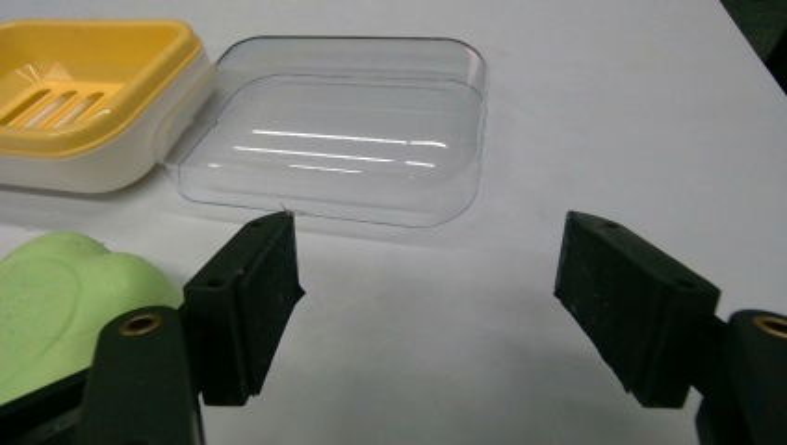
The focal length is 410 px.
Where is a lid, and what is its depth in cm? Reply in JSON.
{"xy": [335, 134], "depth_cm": 18.4}
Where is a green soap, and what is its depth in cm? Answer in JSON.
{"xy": [73, 284], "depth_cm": 10.2}
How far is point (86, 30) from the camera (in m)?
0.206
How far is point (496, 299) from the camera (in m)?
0.127
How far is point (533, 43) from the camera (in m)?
0.219
